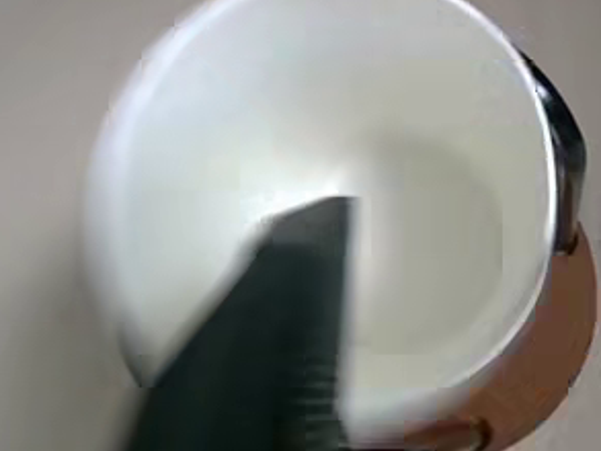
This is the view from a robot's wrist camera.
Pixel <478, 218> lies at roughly 0.155 metres from the camera.
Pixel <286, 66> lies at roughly 0.159 metres from the camera.
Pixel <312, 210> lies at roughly 0.100 metres from the camera.
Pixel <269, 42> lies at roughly 0.155 metres from the camera.
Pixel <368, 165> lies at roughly 0.168 metres from the camera.
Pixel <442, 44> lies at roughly 0.150 metres from the camera.
